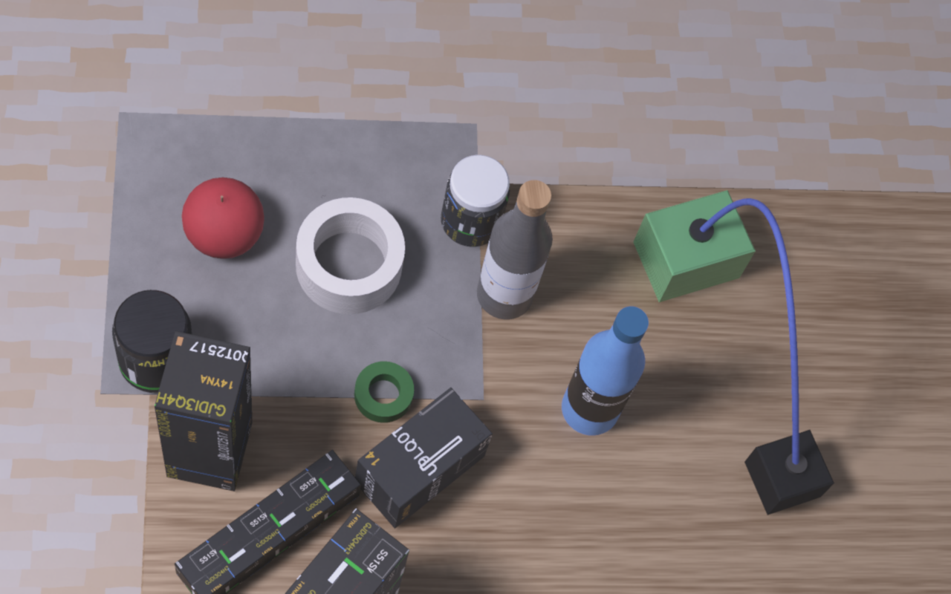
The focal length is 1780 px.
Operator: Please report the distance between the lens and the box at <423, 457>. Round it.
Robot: About 171 centimetres.
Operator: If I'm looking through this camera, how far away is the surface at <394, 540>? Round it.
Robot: About 155 centimetres.
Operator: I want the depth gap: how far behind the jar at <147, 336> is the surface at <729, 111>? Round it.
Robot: About 125 centimetres.
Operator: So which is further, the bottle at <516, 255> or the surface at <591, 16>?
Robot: The surface at <591, 16>.
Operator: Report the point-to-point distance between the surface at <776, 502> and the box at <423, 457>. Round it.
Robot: About 36 centimetres.
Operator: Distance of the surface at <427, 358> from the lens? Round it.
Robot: About 183 centimetres.
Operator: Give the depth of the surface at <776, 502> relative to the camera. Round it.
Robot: About 176 centimetres.
